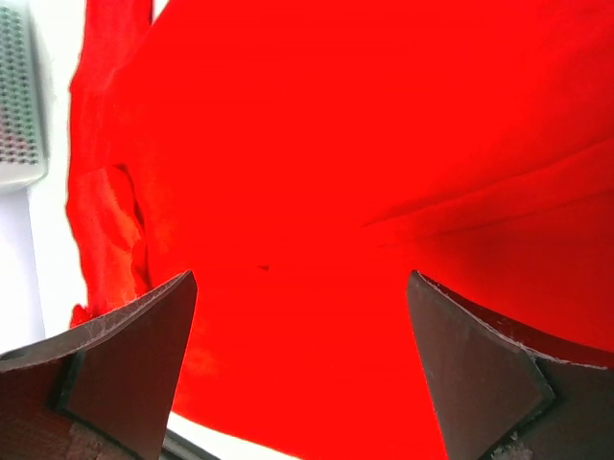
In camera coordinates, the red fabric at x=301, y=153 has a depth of 8.3 inches.
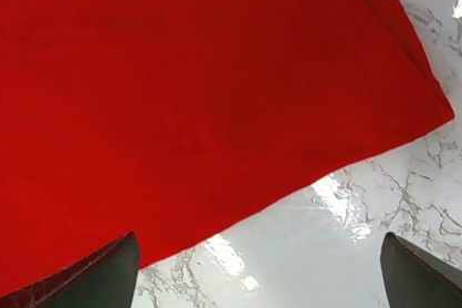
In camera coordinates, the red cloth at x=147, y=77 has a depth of 7.2 inches.
